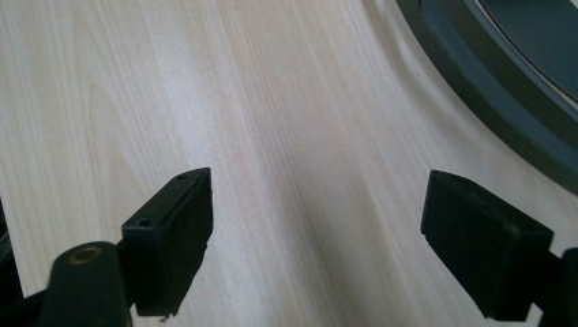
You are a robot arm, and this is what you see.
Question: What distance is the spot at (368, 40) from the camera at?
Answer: 14.9 cm.

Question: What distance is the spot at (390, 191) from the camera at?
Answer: 14.2 cm.

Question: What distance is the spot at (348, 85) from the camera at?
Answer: 14.8 cm.

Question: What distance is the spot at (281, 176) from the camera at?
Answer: 14.8 cm.

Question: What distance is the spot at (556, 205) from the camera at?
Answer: 13.4 cm.

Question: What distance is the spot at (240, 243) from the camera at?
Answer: 14.7 cm.

